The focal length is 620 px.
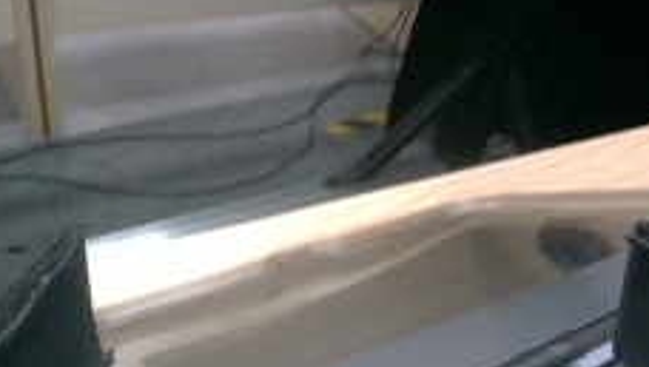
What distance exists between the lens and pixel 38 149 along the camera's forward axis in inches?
52.17

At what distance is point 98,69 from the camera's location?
5.283ft

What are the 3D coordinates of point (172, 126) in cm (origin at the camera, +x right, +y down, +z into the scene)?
(-37.0, -13.7, 149.2)

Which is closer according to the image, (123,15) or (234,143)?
(123,15)

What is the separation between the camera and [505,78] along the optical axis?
1.36m

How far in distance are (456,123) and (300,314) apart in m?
1.23

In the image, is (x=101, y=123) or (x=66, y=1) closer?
(x=66, y=1)

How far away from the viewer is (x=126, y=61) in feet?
5.48

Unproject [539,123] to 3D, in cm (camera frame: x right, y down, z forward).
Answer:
(48.2, -13.3, 142.5)

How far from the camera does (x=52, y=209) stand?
1.20m

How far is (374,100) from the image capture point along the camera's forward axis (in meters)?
1.77

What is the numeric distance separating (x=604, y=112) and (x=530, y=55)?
0.642ft

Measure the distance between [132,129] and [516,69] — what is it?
34.59 inches

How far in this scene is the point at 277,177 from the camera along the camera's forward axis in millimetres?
1423

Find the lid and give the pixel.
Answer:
[331,345]

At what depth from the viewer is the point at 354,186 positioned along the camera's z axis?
55.66 inches

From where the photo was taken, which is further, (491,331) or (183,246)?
(183,246)

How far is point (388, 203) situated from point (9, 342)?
0.29 meters
